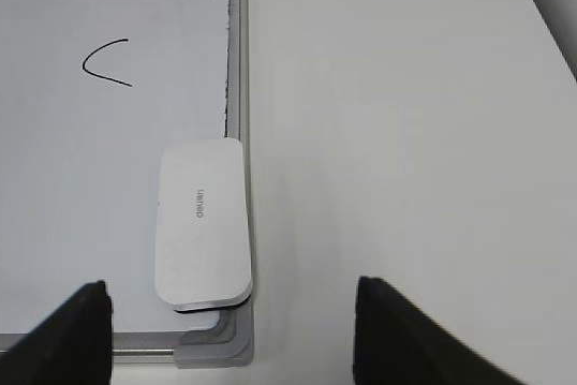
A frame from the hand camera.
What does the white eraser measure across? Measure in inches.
2.3in
